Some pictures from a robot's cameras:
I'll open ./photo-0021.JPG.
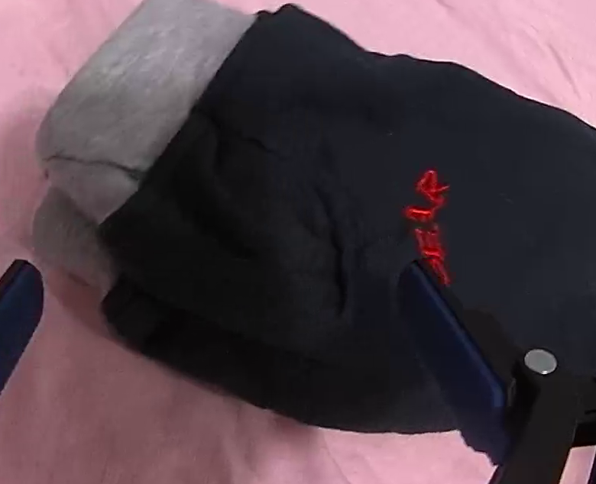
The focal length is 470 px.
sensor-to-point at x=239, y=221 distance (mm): 123
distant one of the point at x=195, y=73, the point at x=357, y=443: point at x=357, y=443
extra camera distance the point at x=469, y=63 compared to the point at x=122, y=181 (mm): 126
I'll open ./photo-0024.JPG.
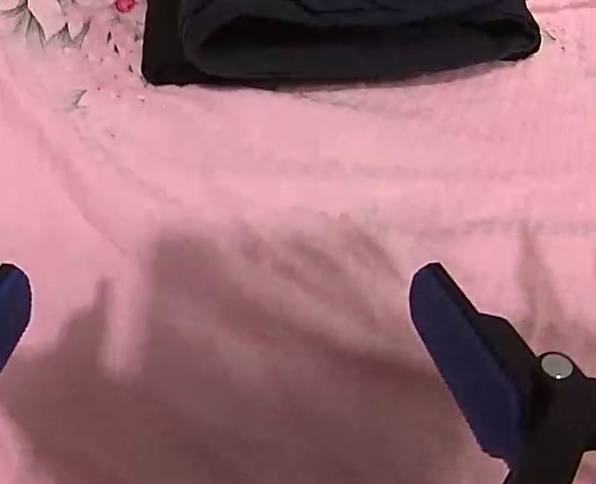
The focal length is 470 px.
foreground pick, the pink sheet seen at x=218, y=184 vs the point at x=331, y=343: point at x=331, y=343
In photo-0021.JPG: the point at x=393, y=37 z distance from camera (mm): 229
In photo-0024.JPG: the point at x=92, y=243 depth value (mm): 187
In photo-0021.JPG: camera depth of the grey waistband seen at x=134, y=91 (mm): 122
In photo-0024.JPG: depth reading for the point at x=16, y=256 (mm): 177
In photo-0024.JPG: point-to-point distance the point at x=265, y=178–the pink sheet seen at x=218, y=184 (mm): 22
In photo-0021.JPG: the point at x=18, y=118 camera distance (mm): 149
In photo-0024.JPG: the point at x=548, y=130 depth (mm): 258
